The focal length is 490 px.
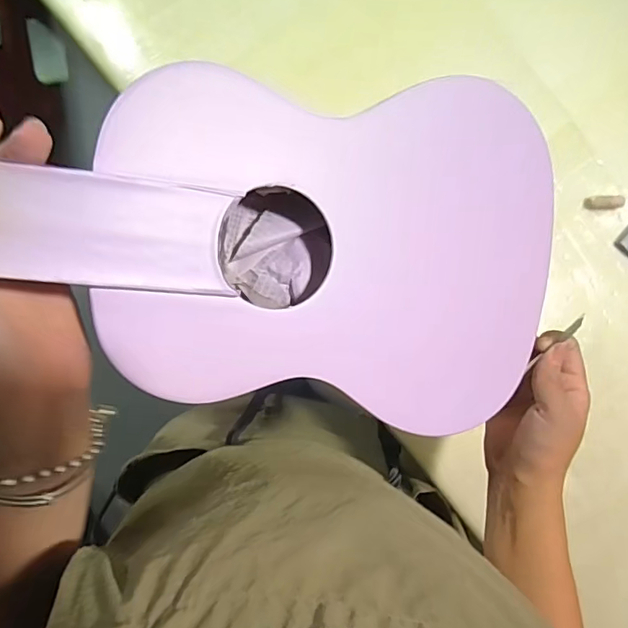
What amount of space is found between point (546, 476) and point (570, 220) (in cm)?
28.8

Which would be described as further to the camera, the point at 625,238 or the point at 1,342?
the point at 625,238

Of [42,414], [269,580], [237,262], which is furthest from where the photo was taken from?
[237,262]

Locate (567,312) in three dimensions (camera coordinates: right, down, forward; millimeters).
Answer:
(263, 0, 495)

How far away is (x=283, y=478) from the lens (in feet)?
0.91

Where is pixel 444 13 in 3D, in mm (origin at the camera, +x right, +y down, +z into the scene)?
(133, -299, 506)

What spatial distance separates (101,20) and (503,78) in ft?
1.30

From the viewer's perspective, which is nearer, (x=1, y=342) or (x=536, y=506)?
(x=1, y=342)

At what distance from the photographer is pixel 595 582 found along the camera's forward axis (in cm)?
45.5

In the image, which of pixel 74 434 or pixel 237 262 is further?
pixel 237 262

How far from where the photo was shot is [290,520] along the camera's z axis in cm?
21.9

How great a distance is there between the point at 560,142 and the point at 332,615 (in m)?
0.49

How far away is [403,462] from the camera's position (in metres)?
0.54

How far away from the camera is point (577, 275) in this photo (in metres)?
0.49

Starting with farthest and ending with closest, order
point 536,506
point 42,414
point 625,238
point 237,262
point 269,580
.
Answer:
1. point 625,238
2. point 536,506
3. point 237,262
4. point 42,414
5. point 269,580

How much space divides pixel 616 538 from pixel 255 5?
0.64m

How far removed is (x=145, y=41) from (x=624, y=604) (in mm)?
725

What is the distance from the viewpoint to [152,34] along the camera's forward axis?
0.51 meters

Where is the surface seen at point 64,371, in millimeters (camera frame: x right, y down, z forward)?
(-105, 26, 212)

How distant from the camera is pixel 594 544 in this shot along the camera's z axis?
46.1 centimetres

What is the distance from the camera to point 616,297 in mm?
483

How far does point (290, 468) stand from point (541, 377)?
7.13 inches

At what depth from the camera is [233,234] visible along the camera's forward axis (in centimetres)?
26.8
